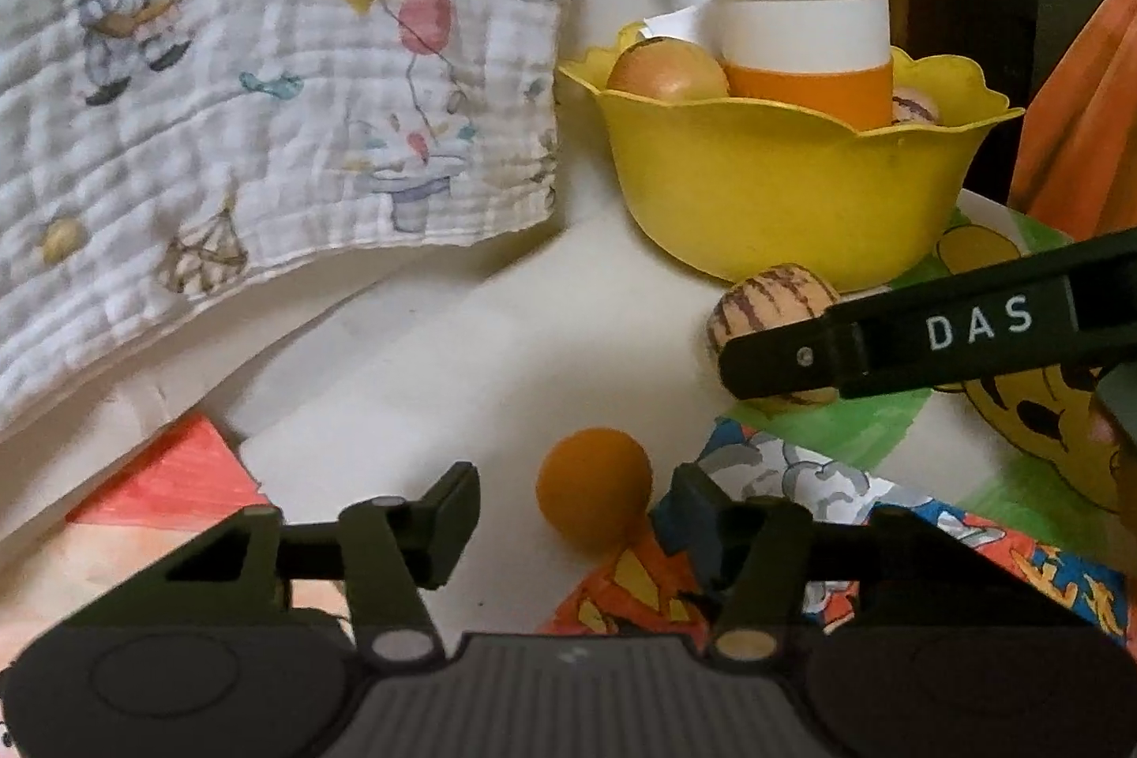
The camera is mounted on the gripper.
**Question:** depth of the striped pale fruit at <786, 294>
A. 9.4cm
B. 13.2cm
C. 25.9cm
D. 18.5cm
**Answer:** D

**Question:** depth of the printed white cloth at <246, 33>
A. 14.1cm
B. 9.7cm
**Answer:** A

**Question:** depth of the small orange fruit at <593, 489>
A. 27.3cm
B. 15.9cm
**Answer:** B

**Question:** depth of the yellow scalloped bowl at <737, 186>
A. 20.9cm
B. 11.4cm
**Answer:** A

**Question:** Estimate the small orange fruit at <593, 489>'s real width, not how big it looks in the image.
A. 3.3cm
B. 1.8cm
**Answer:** A

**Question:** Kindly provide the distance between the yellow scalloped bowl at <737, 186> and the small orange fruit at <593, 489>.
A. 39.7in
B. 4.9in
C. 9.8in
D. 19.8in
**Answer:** B

